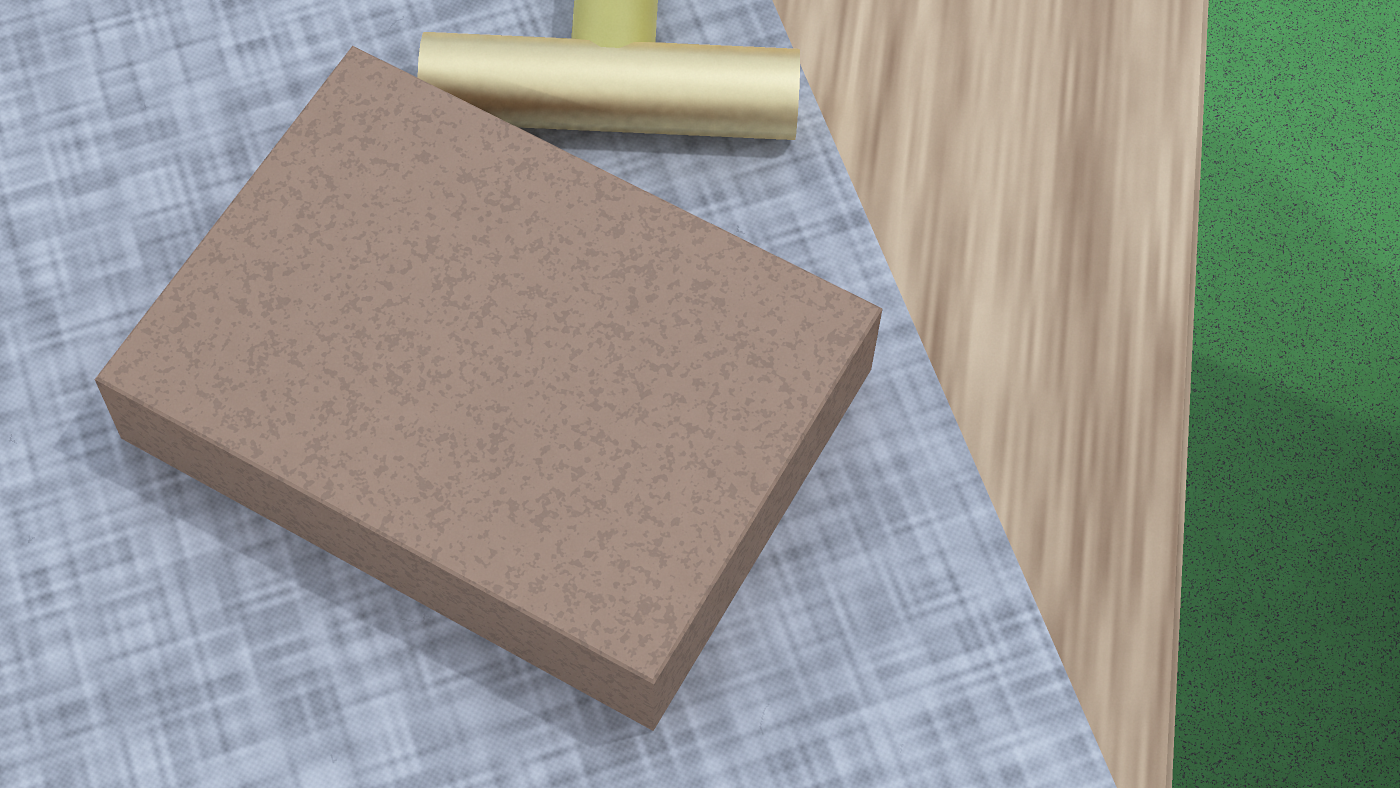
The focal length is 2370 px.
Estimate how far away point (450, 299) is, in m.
0.636
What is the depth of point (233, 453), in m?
0.614
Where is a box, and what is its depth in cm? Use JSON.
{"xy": [496, 380], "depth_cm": 62.5}
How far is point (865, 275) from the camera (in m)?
0.685
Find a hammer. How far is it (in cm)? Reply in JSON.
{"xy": [619, 78], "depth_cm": 68.4}
